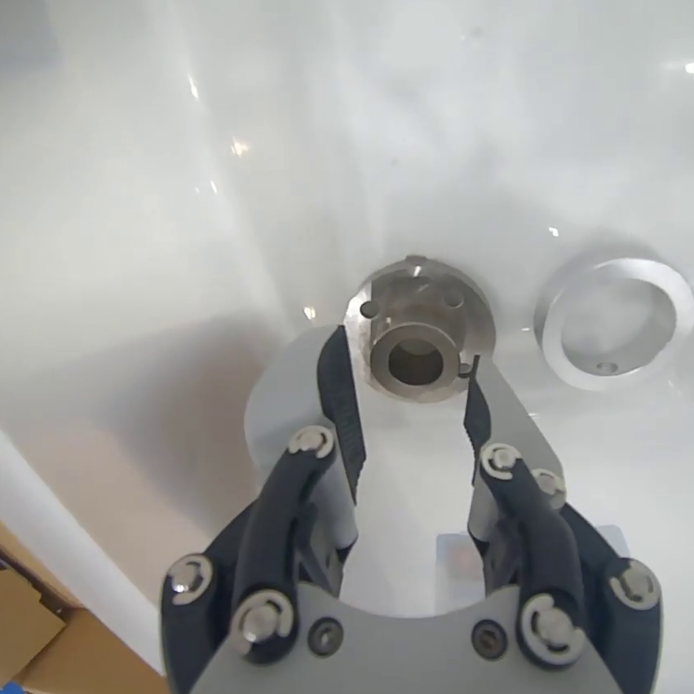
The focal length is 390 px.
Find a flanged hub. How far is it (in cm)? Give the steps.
Pixel: (417, 301)
Edge pixels: (375, 390), (460, 271)
Size in the image = √((460 − 375)² + (390 − 271)²) = 146 px
True size ≈ 5.1 cm
Depth = focal length × true size ÷ size in the image = 390 × 5.1 ÷ 146 = 13.6 cm
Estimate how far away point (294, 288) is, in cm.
14.5
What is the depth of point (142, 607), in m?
0.093
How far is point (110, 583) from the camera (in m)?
0.086
